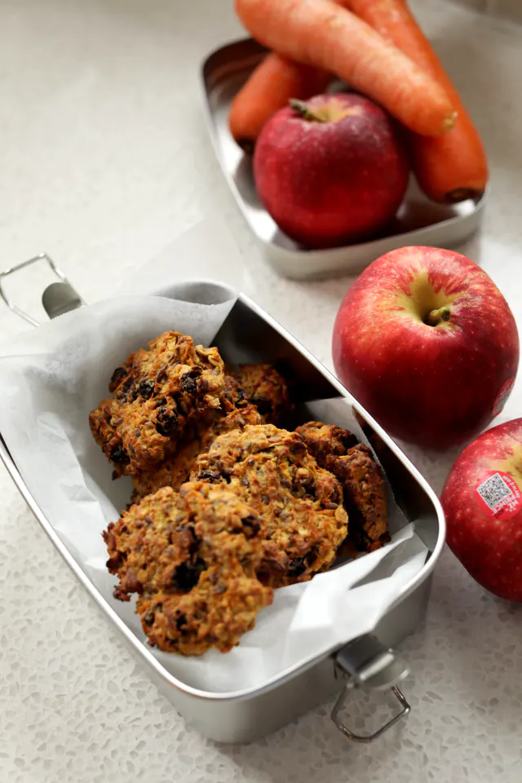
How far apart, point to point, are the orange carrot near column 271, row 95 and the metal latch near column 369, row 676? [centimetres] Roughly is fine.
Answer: Around 34 cm, point to point.
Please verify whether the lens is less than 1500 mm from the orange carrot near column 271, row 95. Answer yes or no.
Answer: Yes
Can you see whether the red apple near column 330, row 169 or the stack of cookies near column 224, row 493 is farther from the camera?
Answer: The red apple is further.
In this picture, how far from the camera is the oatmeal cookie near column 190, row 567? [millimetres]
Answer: 444 mm from the camera.
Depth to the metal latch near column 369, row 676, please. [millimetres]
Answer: It's 433 mm away.
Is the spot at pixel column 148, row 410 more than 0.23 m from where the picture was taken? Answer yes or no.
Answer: Yes
